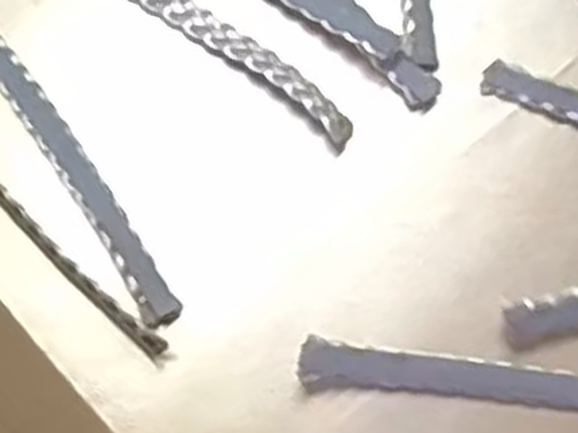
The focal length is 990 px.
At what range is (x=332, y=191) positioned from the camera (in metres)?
0.351

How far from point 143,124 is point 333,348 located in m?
0.107

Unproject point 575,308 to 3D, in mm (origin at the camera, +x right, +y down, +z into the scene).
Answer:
(95, 30, 334)

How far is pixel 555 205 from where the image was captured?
13.77 inches

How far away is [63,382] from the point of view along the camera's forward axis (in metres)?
0.330

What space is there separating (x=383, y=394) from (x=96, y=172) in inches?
4.88

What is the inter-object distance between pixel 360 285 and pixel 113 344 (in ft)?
0.282

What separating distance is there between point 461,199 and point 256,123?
0.078 m

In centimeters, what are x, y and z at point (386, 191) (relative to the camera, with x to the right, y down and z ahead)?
(3.4, -0.9, 35.1)

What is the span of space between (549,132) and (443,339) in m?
0.084

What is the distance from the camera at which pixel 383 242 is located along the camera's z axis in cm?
34.5

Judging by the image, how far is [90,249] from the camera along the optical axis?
0.336 m

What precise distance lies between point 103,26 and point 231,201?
82 mm

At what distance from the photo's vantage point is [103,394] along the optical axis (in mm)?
329

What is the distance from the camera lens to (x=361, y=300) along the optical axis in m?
0.340

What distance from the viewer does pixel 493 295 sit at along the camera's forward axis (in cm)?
34.2

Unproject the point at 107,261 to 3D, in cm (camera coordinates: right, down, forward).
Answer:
(-6.2, 1.5, 33.4)

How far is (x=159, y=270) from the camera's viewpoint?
34.1 cm
